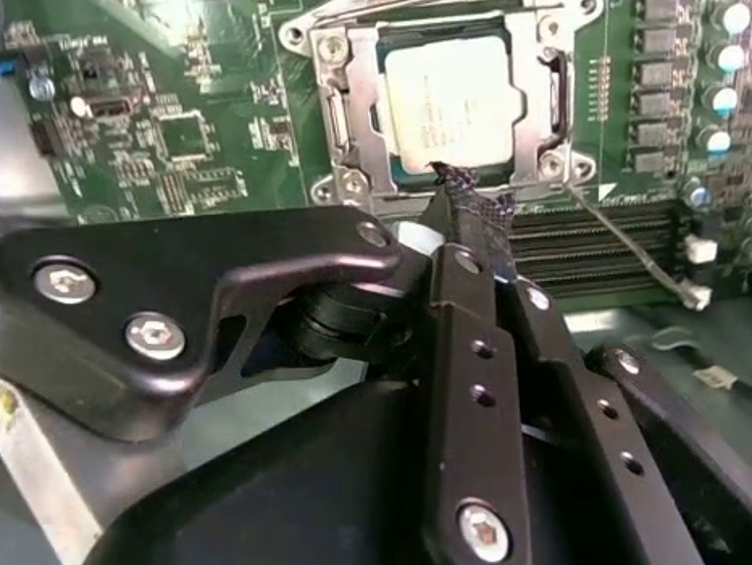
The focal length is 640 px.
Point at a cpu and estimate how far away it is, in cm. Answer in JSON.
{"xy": [447, 102], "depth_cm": 20.9}
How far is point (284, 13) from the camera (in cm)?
20.2
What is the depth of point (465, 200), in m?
0.157
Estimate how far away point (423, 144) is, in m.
0.216
